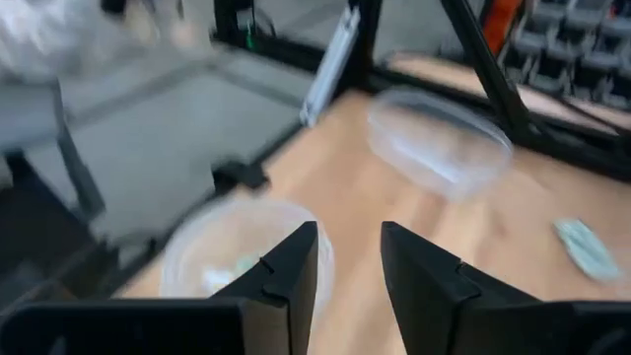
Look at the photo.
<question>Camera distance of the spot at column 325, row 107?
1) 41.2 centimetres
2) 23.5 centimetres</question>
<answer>1) 41.2 centimetres</answer>
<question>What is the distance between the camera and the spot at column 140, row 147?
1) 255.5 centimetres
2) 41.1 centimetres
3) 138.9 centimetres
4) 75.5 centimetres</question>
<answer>3) 138.9 centimetres</answer>
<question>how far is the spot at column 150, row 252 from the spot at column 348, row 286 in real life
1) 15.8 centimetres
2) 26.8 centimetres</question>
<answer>1) 15.8 centimetres</answer>
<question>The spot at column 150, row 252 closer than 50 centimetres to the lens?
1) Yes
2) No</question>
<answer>1) Yes</answer>
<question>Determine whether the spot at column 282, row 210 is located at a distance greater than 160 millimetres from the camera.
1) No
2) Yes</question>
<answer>2) Yes</answer>
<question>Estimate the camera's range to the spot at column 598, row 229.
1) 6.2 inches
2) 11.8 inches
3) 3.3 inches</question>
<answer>2) 11.8 inches</answer>
